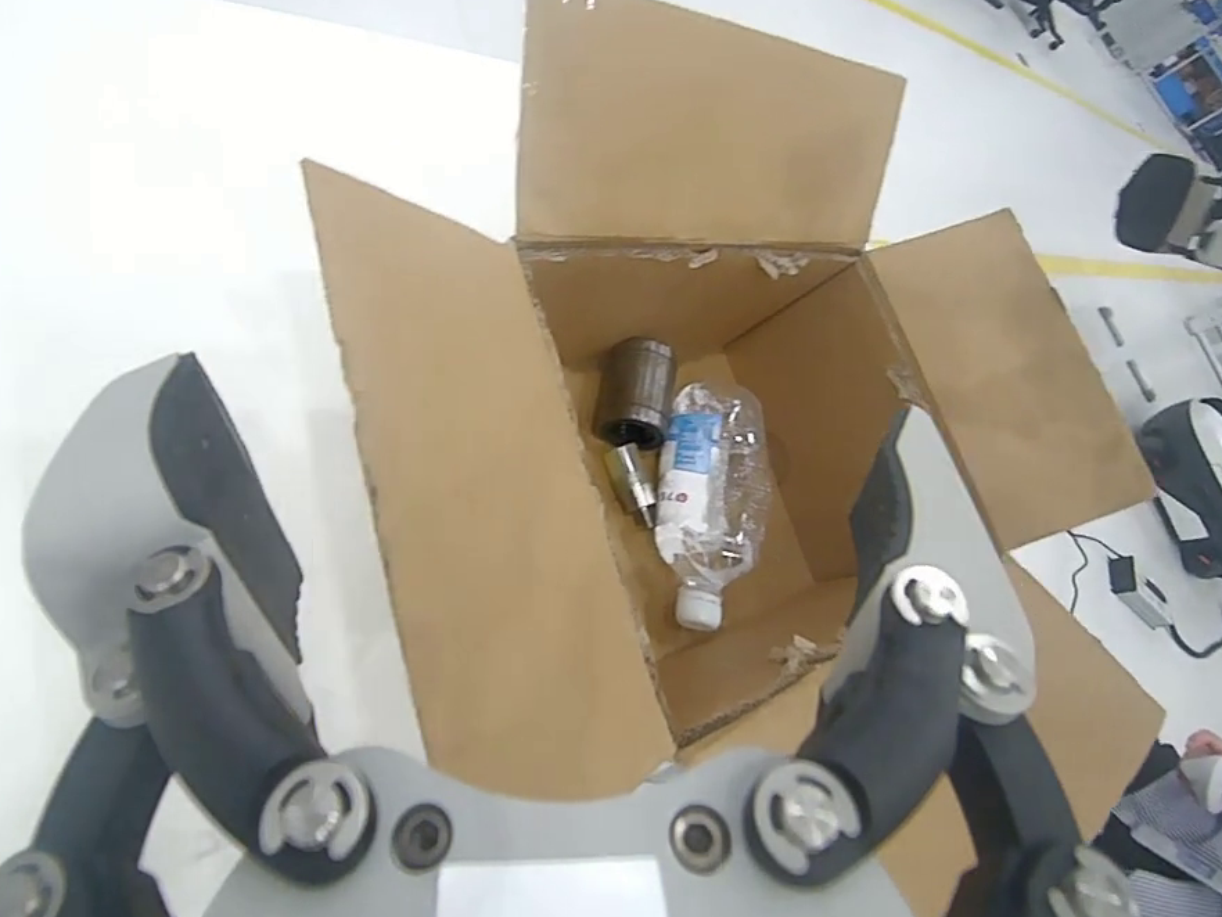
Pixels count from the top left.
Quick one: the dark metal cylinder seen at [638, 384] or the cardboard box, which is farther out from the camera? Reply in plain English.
The dark metal cylinder is further.
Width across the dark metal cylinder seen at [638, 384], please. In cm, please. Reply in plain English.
roughly 5.3 cm
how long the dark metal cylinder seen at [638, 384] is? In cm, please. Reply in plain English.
It's about 8.1 cm long.
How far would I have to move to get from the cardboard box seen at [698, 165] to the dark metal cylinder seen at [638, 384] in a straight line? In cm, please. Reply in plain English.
Around 17.0 cm.
